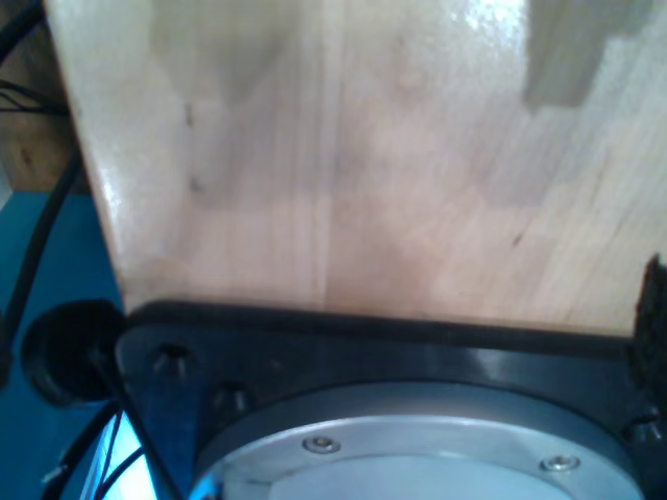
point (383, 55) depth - 4 inches
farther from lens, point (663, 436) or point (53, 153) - Point (53, 153)
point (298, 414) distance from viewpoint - 5 inches
